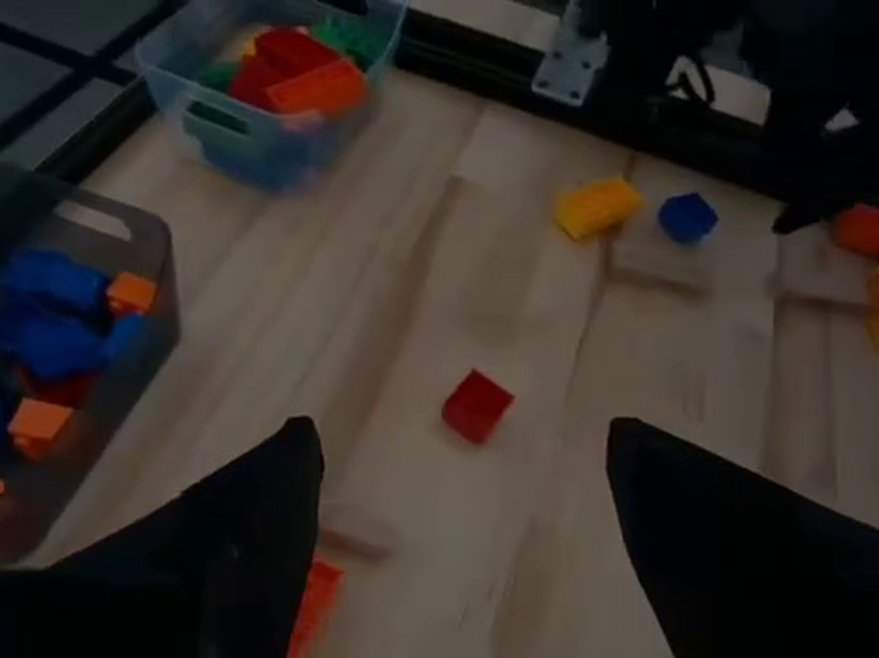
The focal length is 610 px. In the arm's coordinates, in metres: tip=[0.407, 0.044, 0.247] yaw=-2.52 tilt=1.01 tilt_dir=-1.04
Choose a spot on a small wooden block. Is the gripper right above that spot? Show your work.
Small wooden block: pixel (597, 206)
Going straight down, the gripper lands: below the picture
Offset right in the picture ≈ 0.161 m
Offset up in the picture ≈ 0.328 m
Picture right, in the arm's axes = (cos(yaw), sin(yaw)) = (cos(-2.52), sin(-2.52)) = (-0.813, -0.582)
Picture up, in the arm's axes = (-sin(yaw), cos(yaw)) = (0.582, -0.813)
Move = offset right × picture right + offset up × picture up = 0.161 × (-0.813, -0.582) + 0.328 × (0.582, -0.813) = (0.060, -0.360) m
Goal = tip + move = (0.407, 0.044) + (0.060, -0.360) = (0.467, -0.316) m
Distance to move = √(0.060² + (-0.360)²) = 0.365 m
Lined up (within 0.02 m)? 0.365 ≥ 0.02, so no
